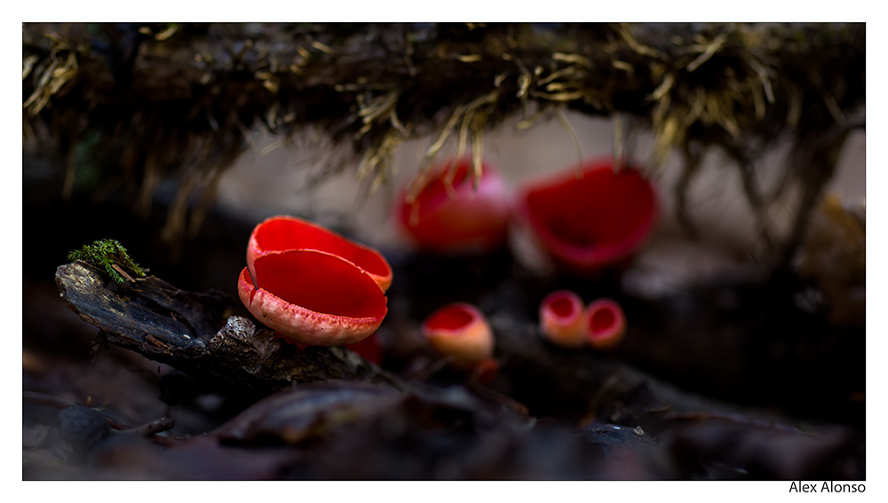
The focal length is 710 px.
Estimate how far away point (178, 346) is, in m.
0.147
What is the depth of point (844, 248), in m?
0.212
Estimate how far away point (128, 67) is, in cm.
19.0
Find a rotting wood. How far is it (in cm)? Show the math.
Pixel: (202, 334)
Edges: (59, 288), (402, 387)
Apparent span = sqrt((402 - 59)**2 + (387 - 288)**2) = 357 px
Real span ~ 7.5 cm
Distance from the camera = focal length * real span / apparent span = 710 * 7.5 / 357 = 14.9 cm
